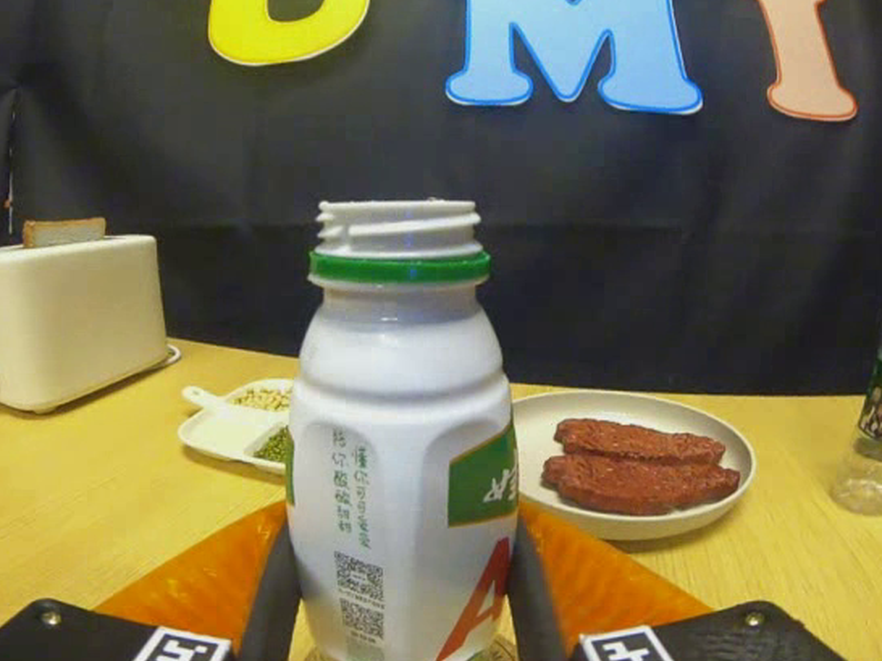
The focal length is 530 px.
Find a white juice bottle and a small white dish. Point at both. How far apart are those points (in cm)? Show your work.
White juice bottle: at (398, 461), depth ~ 9.3 cm
Small white dish: at (238, 424), depth ~ 37.2 cm
Difference in the image plane ~ 14.4 cm
Depth difference = 37.2 - 9.3 = 27.9 cm
Total distance = sqrt(difference in the image plane**2 + depth difference**2) = sqrt(14.4**2 + 27.9**2) = 31.4 cm
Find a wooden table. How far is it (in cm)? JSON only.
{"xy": [42, 492], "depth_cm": 27.4}
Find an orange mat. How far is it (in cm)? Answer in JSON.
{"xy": [173, 585], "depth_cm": 8.9}
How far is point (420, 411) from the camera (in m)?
0.094
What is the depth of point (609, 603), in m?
0.084
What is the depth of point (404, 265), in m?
0.093
